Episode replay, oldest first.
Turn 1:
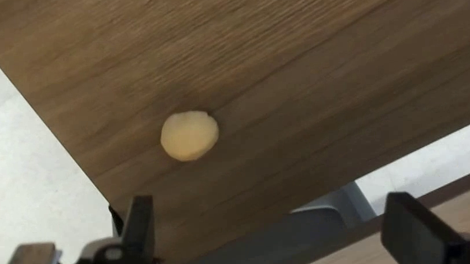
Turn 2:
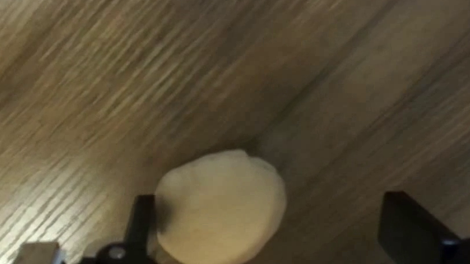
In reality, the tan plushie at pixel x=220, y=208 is 5.2 cm wide.
